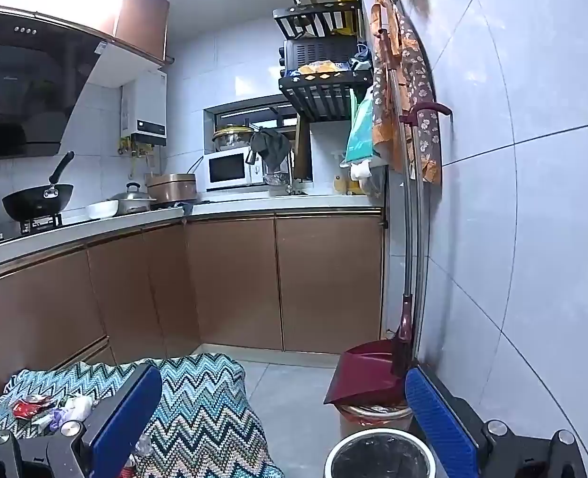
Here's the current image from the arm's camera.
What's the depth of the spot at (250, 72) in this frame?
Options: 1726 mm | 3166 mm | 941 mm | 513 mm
1726 mm
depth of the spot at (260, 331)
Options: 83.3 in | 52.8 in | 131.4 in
52.8 in
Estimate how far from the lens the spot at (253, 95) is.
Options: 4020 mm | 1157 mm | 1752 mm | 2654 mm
1752 mm
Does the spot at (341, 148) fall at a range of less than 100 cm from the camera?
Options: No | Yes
No
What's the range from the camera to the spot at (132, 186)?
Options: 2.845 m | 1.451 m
1.451 m
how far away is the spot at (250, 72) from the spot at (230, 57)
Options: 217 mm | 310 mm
217 mm
